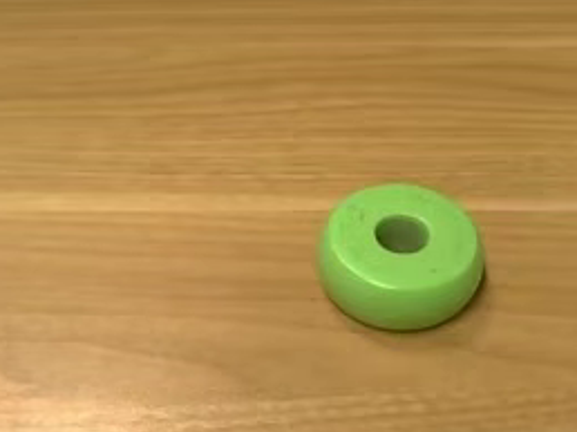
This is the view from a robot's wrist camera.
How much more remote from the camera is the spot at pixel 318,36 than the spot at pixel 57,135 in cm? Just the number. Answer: 5.2
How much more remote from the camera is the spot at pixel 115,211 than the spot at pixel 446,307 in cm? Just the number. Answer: 4.6
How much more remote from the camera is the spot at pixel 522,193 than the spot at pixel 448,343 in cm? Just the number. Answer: 5.0
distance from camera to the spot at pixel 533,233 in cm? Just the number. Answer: 30.4
